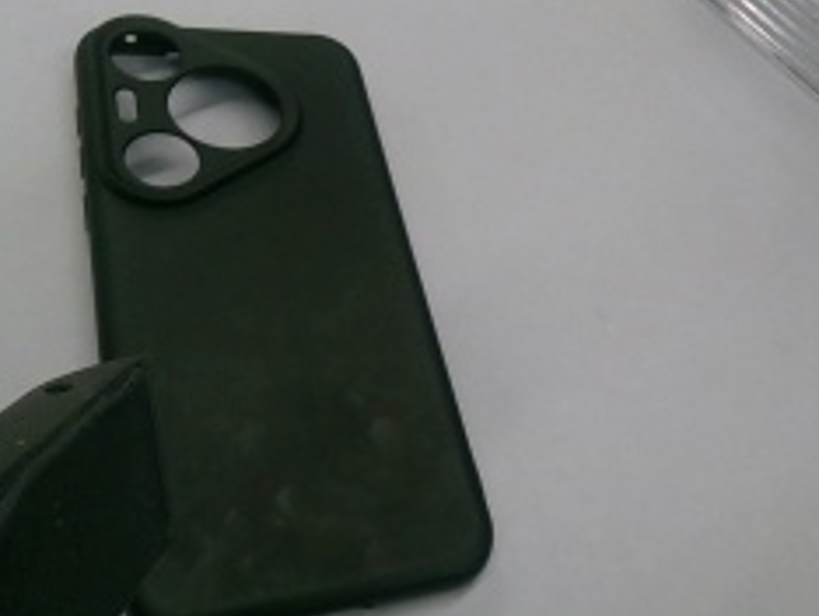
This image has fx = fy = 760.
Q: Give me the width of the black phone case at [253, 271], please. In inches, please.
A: 3.0
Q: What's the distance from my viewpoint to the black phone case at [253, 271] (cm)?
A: 18.2
